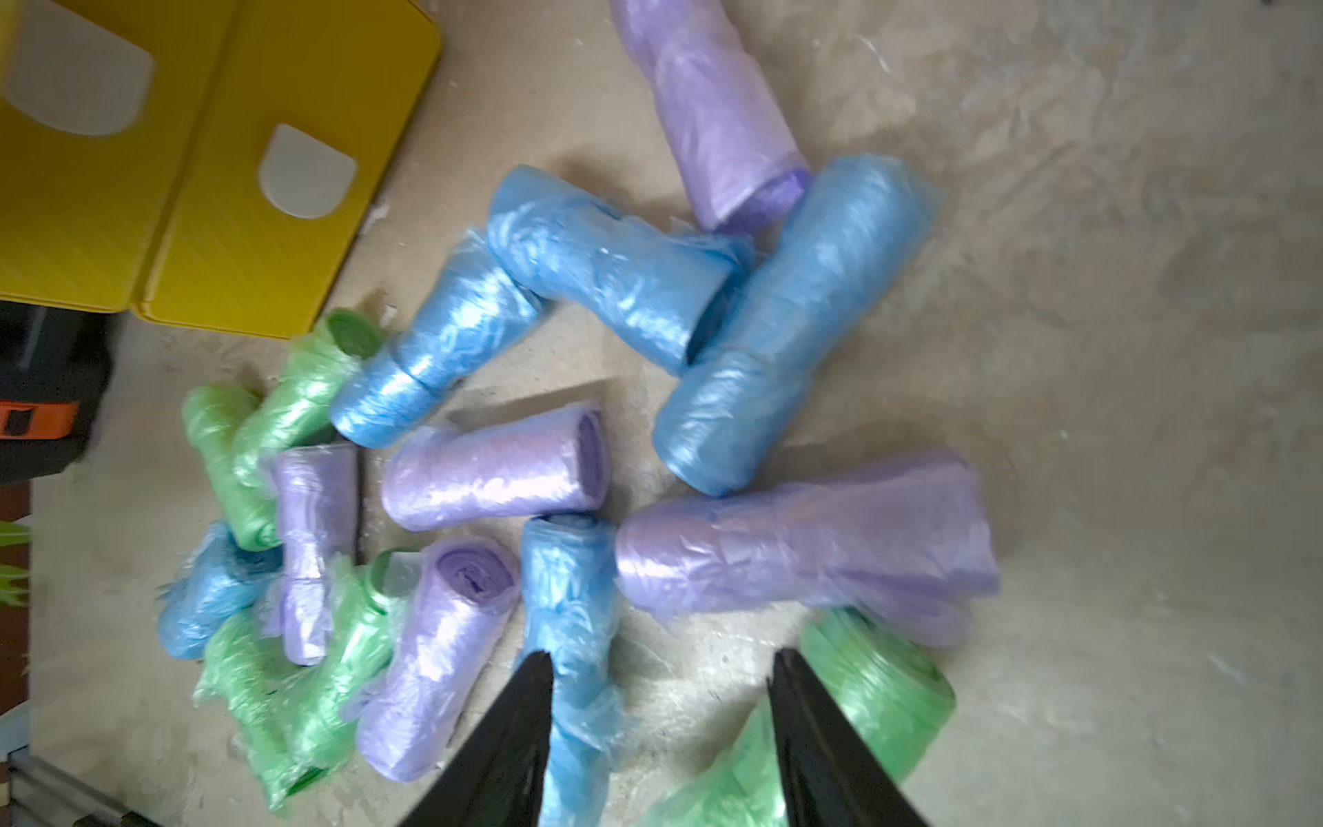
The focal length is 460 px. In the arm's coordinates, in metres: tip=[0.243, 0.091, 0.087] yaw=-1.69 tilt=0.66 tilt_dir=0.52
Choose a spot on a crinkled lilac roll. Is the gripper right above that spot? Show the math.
Crinkled lilac roll: at (803, 553)
Spot straight below the gripper: (731, 598)
Gap right in the image ≈ 0.020 m
Gap up in the image ≈ 0.016 m
Image right, in the arm's axes = (cos(yaw), sin(yaw)) = (cos(-1.69), sin(-1.69)) = (-0.119, -0.993)
Image up, in the arm's axes = (-sin(yaw), cos(yaw)) = (0.993, -0.119)
Move = gap right · image right + gap up · image up = 0.020 · (-0.119, -0.993) + 0.016 · (0.993, -0.119) = (0.014, -0.022) m
Target = tip + move = (0.243, 0.091) + (0.014, -0.022) = (0.257, 0.069) m
Distance to move = √(0.014² + (-0.022)²) = 0.026 m
Lined up (within 0.02 m)? 0.026 ≥ 0.02, so no
